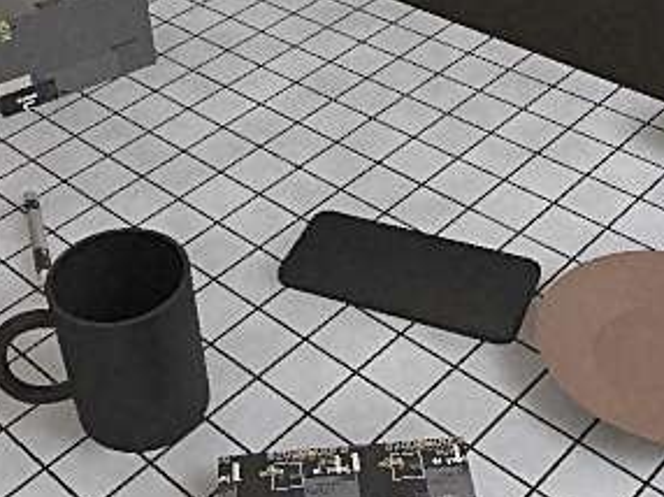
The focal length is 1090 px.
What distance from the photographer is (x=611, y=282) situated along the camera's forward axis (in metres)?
0.639

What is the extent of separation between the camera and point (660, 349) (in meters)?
0.611

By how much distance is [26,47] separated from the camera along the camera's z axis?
793 millimetres

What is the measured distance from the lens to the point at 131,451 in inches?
22.56

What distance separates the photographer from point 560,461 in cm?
56.2

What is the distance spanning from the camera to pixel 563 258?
0.674 meters
